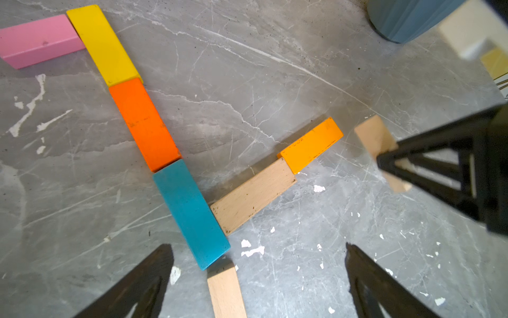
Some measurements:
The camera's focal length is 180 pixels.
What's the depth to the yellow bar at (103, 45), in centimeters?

It's about 17.9 cm away.

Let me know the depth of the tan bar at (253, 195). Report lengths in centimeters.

Around 17.7 cm.

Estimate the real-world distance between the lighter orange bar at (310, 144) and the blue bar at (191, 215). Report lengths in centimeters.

About 14.4 cm apart.

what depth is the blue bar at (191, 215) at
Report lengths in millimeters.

It's roughly 160 mm from the lens.

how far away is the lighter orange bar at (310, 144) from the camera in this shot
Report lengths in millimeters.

Maybe 207 mm.

